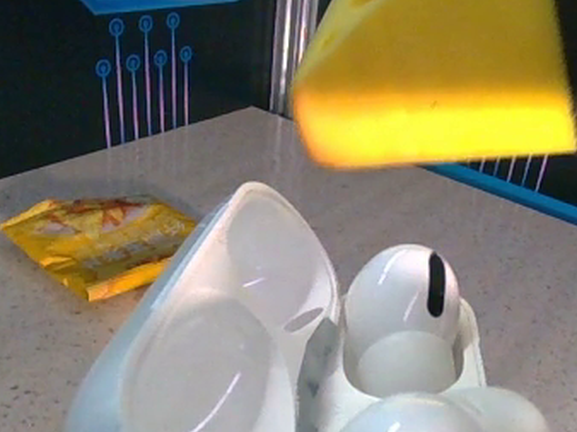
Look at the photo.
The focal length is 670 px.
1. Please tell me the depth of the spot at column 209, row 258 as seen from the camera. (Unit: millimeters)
Approximately 72mm.
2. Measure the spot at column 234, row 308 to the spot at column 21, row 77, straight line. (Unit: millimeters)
~635mm
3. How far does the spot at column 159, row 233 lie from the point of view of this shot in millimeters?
Around 559mm.
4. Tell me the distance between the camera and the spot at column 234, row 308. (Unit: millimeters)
70mm from the camera.
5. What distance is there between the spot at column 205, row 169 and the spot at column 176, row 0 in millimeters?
About 192mm.
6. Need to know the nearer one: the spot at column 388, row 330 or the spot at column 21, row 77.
It looks like the spot at column 388, row 330 is nearer.
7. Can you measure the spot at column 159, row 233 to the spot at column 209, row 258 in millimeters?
496mm
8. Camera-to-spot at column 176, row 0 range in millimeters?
750mm or so.
